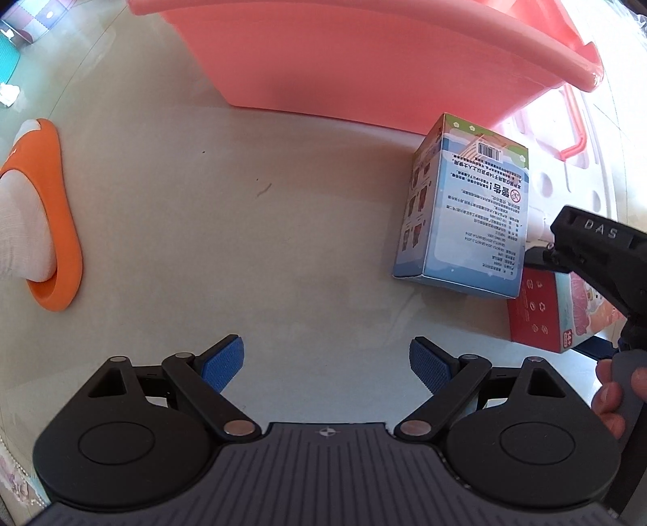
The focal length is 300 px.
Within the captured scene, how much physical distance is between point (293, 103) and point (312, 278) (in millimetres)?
143

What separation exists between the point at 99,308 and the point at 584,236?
37.1cm

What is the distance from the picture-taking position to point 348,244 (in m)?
0.23

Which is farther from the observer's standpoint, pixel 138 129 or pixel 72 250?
pixel 138 129

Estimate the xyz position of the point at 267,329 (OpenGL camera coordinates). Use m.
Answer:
(-0.046, -0.047, -0.229)

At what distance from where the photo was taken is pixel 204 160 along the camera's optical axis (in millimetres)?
235

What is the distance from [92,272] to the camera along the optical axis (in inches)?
8.99

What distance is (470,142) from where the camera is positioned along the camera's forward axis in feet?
0.55

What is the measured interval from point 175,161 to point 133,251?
0.289 ft

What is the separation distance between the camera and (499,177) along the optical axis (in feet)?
0.54

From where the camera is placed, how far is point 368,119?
0.23m

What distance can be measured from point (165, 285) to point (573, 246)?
292 millimetres

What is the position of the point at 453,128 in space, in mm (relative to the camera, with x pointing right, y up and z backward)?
(82, 90, -167)

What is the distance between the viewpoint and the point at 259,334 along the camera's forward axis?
0.23 meters

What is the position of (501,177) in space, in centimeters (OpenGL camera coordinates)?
(11.4, 5.9, -16.6)

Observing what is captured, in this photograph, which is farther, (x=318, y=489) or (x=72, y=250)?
(x=72, y=250)

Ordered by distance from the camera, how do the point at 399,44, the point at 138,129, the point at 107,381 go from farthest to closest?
1. the point at 138,129
2. the point at 399,44
3. the point at 107,381

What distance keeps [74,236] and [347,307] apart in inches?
10.73

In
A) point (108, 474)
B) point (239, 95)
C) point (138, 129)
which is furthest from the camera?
point (138, 129)

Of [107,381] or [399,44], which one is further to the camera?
[399,44]

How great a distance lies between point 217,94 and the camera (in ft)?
0.78

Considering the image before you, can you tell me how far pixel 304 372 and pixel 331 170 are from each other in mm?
162

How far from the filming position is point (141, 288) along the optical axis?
0.750 feet
